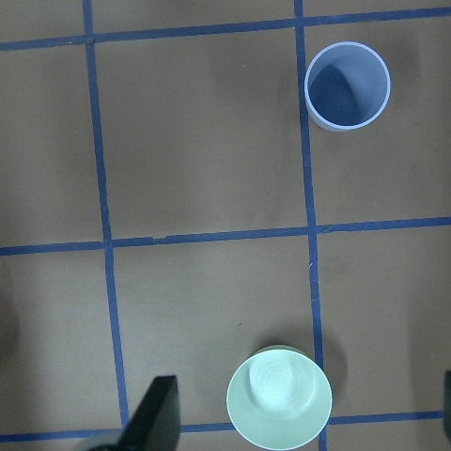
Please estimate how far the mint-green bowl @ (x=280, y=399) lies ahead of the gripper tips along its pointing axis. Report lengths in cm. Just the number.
35.9
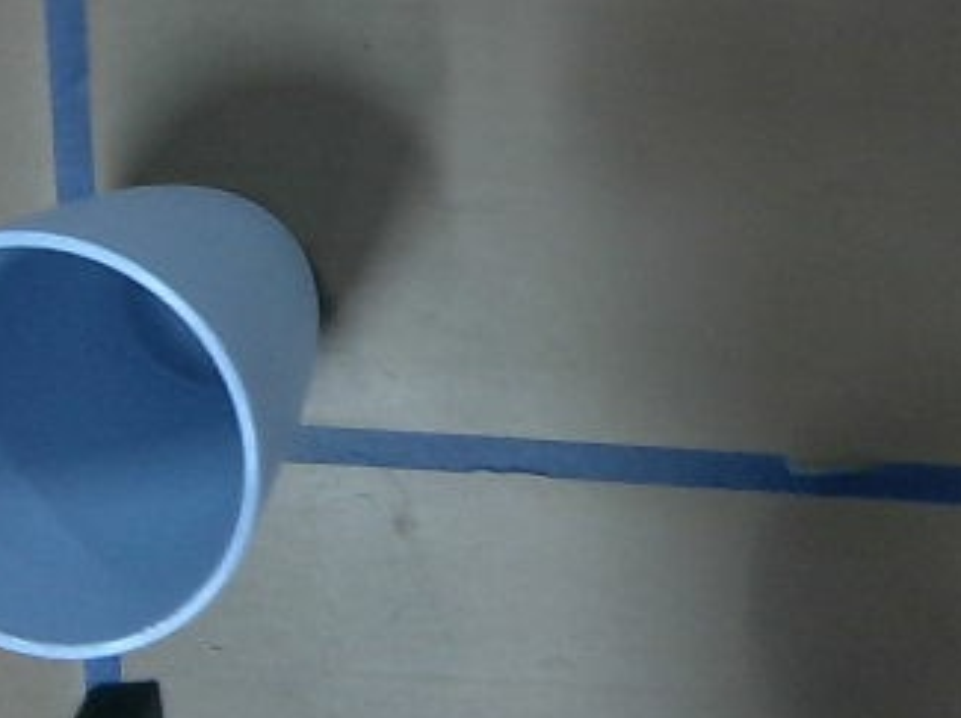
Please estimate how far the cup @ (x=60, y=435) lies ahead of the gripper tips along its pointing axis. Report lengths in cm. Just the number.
10.4
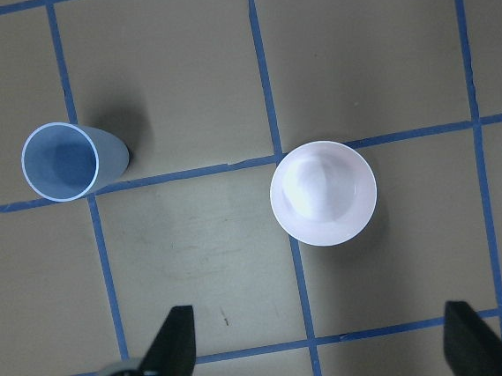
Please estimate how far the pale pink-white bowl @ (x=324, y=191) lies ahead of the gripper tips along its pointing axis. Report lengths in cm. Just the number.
34.3
